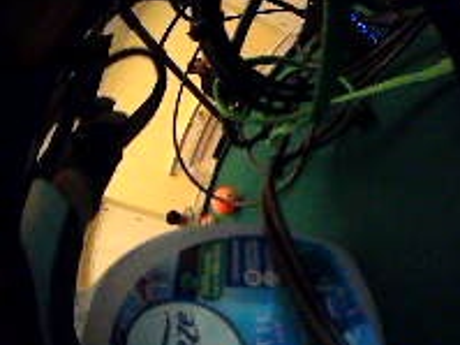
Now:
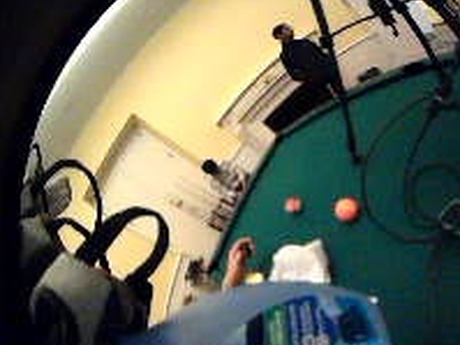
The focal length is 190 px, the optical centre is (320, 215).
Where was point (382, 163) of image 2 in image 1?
[260, 134]
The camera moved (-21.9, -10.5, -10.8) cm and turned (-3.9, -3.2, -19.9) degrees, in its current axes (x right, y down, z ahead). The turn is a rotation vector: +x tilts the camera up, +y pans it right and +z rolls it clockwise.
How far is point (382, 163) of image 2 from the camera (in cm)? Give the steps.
Same point in image 1: (260, 134)
Lens distortion: too large to triangulate
Depth by eye ~ 51.0 cm
